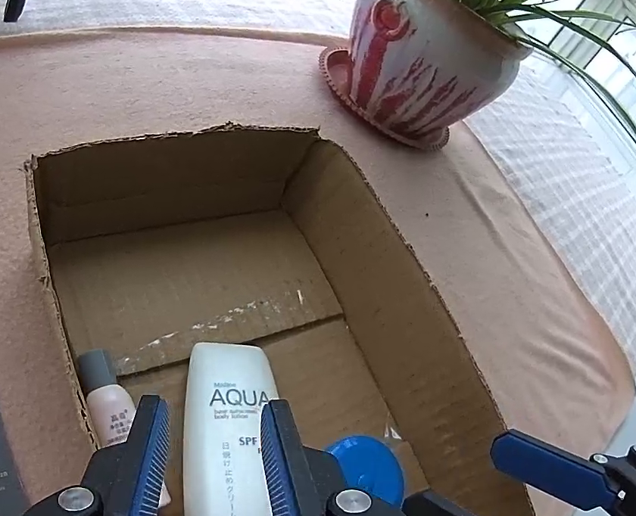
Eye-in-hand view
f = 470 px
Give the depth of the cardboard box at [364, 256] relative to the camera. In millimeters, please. Its depth is about 258 millimeters.
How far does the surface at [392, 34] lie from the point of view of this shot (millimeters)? Maybe 338 millimeters.
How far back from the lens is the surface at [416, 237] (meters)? Somewhere near 0.356 meters.
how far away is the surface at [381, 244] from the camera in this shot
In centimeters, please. It's about 24.9 centimeters away.
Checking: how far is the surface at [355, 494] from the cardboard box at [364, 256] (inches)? Roughly 7.2 inches.
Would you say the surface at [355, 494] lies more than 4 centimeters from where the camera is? Yes
